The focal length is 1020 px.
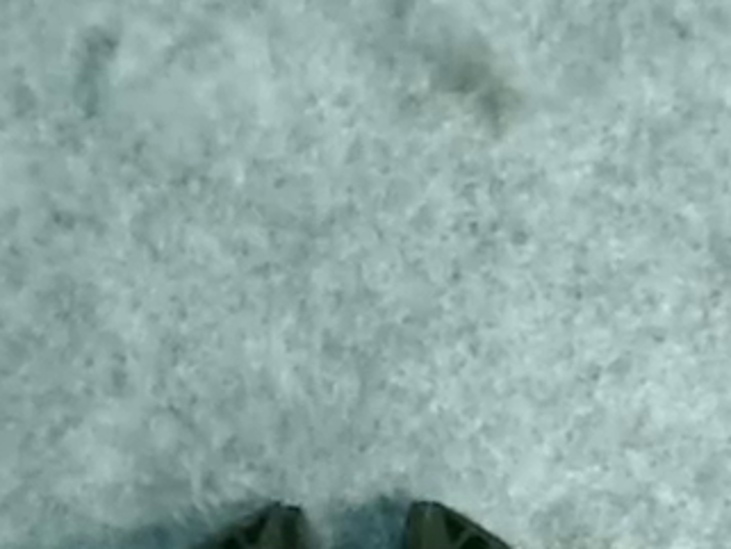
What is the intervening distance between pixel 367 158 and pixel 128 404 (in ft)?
0.130

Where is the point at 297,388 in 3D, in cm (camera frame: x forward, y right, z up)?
(11.9, -0.8, -1.3)

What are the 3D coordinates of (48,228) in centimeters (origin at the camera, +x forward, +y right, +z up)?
(11.5, -3.5, 0.5)

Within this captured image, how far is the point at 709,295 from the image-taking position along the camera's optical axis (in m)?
0.129

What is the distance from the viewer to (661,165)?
129 millimetres

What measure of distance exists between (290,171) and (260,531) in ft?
0.135

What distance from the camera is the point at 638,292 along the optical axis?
0.417 ft

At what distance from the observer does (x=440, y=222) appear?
4.85 inches

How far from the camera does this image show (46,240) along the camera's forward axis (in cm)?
11.5

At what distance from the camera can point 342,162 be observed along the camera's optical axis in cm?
12.1

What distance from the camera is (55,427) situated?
0.375 feet

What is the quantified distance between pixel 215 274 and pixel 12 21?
35mm

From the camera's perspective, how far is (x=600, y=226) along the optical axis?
0.127 meters

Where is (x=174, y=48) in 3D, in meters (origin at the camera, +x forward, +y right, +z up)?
(0.119, -0.022, 0.025)

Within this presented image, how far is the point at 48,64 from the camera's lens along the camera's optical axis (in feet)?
0.380

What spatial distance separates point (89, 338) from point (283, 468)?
0.087 feet

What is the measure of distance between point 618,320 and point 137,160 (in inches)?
2.39
